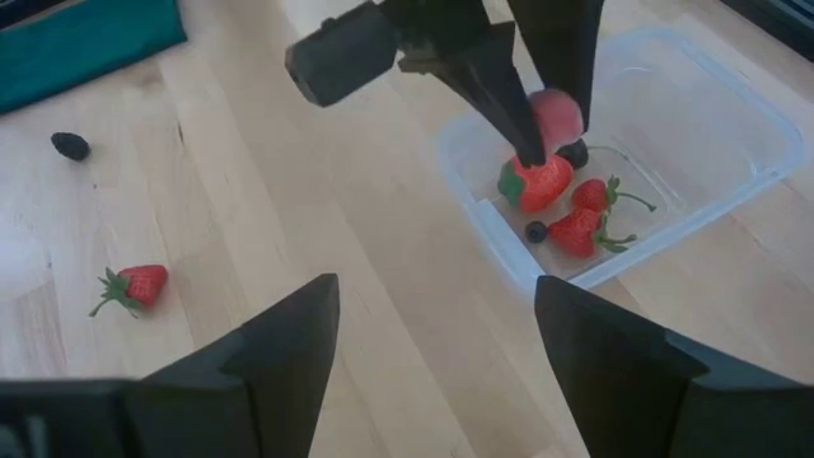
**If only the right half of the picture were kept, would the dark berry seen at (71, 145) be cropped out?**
Yes

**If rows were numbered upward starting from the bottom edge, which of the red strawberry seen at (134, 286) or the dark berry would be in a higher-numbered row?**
The dark berry

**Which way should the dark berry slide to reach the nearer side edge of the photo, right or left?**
Left

